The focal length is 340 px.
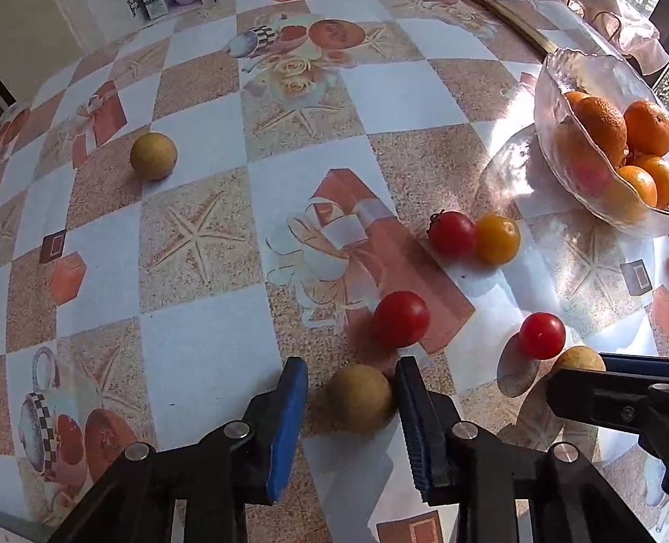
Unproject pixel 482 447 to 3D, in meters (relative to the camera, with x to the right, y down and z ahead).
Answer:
(0.035, 0.042, 0.066)

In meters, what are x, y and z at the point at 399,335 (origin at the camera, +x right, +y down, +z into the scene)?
(0.024, 0.023, 0.119)

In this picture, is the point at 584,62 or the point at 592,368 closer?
the point at 592,368

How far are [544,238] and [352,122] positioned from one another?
0.117 meters

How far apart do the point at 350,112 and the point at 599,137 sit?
0.428 ft

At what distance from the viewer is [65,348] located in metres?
0.134

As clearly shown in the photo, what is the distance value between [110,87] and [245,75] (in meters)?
0.138

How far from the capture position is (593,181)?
0.118 meters

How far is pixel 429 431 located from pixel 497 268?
0.088 metres

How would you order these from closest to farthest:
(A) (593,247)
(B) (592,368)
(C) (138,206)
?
(B) (592,368)
(A) (593,247)
(C) (138,206)

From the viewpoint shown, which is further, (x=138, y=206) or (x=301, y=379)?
(x=138, y=206)

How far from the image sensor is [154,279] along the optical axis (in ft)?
0.474

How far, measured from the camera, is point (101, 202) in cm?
16.5

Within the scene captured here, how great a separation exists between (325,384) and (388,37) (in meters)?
0.235

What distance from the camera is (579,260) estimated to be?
0.452 feet

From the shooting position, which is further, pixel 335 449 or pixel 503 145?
pixel 503 145

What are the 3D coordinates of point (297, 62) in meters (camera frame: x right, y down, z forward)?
(-0.027, -0.140, 0.194)

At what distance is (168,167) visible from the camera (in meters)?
0.159

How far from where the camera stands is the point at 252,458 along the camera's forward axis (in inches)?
2.84

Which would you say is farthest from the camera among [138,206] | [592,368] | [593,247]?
[138,206]

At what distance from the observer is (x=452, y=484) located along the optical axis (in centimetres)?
6.2

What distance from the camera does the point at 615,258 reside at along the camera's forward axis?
137 millimetres

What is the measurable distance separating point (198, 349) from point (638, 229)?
21.9cm
